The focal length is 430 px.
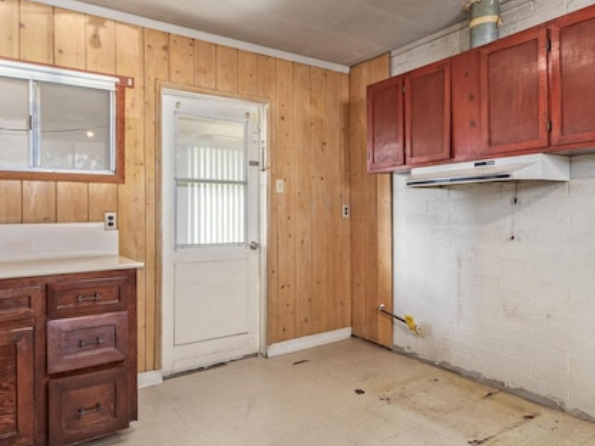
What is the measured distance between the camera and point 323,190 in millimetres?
4108

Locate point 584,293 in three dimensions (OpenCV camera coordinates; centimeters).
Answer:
(170, 41, 254)

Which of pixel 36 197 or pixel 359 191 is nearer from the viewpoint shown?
pixel 36 197

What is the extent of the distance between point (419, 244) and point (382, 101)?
1.22 metres

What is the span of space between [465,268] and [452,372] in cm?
81

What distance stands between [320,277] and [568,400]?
2.13 m

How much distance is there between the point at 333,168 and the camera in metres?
4.18

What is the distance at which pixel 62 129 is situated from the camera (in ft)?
9.44

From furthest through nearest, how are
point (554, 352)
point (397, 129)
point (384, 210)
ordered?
point (384, 210) > point (397, 129) > point (554, 352)

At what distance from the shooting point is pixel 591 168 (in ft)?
8.11

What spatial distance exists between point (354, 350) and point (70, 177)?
267 centimetres

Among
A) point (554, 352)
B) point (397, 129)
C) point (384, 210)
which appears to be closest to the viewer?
point (554, 352)

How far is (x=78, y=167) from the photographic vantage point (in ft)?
9.58

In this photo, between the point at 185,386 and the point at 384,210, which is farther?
the point at 384,210

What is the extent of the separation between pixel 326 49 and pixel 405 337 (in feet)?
8.51

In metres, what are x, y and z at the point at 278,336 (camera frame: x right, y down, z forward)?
(-0.16, 0.98, 3.83)

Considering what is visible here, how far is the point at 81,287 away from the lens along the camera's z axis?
2.32m

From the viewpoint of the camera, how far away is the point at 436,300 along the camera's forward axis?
3472 millimetres

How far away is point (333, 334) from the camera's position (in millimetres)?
4167

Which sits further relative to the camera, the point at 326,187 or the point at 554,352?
the point at 326,187

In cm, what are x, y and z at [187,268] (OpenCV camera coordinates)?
(-86, 35, 343)

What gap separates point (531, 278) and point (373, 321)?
1.59m

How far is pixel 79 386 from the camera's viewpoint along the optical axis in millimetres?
2318
